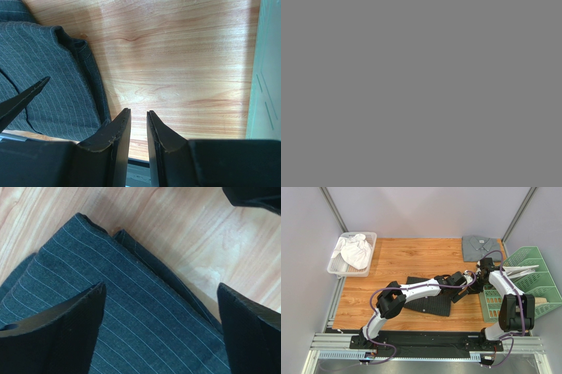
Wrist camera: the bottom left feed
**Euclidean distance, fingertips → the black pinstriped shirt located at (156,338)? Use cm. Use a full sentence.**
The separation between the fingertips and the black pinstriped shirt located at (156,338) measures 5.5 cm.

